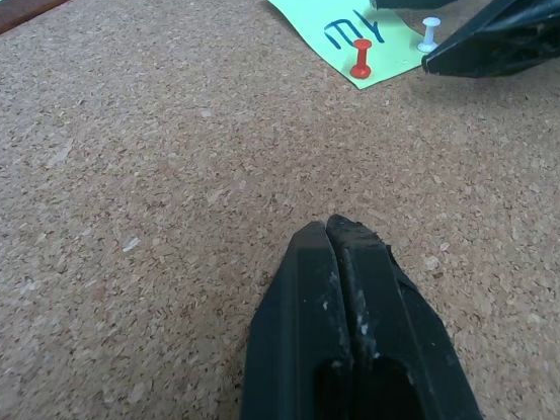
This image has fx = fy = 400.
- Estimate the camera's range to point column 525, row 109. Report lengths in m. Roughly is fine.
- ~0.14 m
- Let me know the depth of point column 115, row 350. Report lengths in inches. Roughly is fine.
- ~3 in
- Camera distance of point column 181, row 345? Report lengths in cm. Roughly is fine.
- ~9 cm
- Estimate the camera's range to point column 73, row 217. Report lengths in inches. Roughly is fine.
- ~4 in
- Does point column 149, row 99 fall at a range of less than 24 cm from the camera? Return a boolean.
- true
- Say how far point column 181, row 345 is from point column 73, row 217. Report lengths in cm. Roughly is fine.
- ~5 cm
